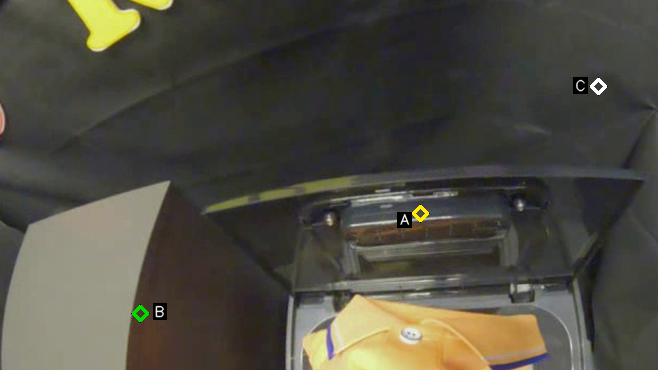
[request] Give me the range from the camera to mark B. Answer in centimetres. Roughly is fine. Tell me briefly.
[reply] 24 centimetres.
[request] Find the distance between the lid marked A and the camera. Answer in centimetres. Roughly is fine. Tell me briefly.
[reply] Depth: 25 centimetres.
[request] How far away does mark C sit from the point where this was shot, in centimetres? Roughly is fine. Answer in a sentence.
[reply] It's roughly 45 centimetres from the lens.
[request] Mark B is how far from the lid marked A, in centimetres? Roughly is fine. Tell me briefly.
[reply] Straight line: 24 centimetres.
